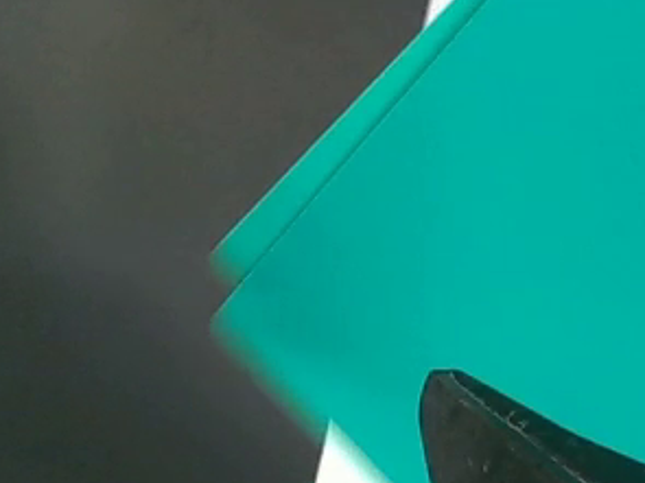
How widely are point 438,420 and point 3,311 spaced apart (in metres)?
0.150

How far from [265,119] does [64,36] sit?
78 millimetres

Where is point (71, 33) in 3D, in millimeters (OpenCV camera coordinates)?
(-71, -59, 238)

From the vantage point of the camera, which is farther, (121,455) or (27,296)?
(121,455)

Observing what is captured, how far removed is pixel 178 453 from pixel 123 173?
0.343 feet

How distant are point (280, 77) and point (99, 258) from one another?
88mm

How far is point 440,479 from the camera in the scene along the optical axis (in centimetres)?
14.0

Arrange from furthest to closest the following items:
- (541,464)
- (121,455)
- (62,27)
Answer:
(121,455), (62,27), (541,464)

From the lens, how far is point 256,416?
0.320 meters

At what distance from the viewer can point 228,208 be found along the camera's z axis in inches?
11.42

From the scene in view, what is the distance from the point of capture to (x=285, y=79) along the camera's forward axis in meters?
0.294

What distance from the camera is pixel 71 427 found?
0.266 metres

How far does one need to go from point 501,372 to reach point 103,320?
133mm

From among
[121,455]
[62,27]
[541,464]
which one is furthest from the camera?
[121,455]

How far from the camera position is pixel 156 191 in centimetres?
26.9

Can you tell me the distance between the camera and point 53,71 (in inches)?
9.34

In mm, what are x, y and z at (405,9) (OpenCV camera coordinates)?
(29, -84, 324)

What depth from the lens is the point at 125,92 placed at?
0.834ft

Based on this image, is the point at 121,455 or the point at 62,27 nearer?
the point at 62,27

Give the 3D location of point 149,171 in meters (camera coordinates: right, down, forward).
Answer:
(-0.054, -0.022, 0.265)

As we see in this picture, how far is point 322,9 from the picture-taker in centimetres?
29.8

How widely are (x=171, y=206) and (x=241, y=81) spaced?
4.7cm
